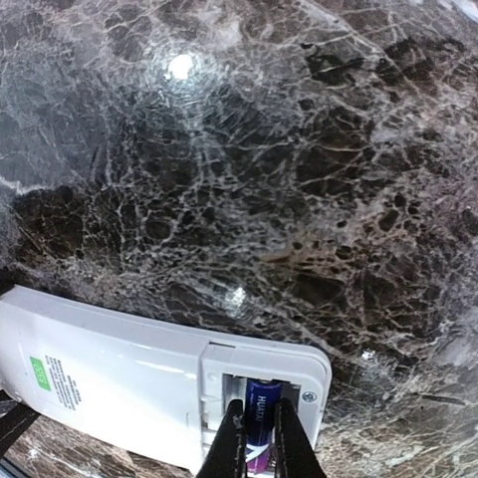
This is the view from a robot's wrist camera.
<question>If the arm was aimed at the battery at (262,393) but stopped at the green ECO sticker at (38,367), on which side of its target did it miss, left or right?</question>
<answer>left</answer>
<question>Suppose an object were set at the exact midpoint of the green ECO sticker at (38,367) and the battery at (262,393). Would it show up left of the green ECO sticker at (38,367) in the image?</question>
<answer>no</answer>
